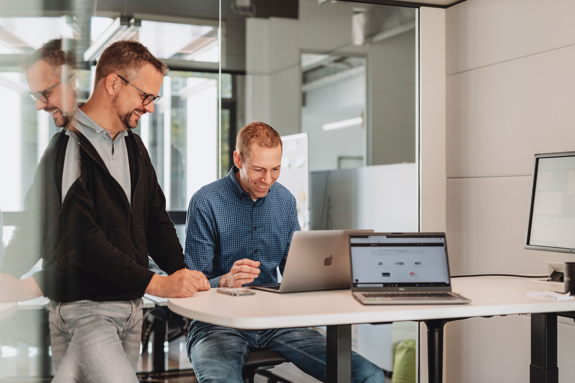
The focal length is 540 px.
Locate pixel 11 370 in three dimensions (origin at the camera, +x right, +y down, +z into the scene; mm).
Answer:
(-1034, 672, 2020)

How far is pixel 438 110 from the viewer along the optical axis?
323cm

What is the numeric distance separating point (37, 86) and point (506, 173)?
2.26 meters

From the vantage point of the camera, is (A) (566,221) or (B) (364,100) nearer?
(A) (566,221)

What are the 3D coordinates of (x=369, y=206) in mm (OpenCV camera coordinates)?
(620, 116, 4078)

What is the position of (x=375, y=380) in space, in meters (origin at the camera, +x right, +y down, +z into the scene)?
(0.33, 0.70, 1.98)

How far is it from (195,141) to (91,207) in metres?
1.56

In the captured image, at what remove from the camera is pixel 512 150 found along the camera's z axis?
2777 mm

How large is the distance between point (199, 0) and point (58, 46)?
1.07m

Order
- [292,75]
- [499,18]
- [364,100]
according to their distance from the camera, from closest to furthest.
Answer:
[499,18] < [292,75] < [364,100]

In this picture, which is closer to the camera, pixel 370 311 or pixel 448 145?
pixel 370 311

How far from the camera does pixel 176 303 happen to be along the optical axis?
1.67 meters

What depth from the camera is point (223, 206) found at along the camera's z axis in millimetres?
2293

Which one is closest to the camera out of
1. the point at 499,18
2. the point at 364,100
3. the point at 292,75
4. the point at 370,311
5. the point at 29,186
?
the point at 370,311

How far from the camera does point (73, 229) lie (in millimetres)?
1661

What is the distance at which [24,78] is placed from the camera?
201 centimetres

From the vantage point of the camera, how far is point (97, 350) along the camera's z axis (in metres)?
1.64

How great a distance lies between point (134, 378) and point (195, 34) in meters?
2.02

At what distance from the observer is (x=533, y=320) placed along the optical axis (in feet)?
6.53

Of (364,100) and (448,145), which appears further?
(364,100)

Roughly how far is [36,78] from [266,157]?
0.94 meters

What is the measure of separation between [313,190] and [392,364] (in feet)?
6.19

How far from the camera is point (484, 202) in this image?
2965 mm
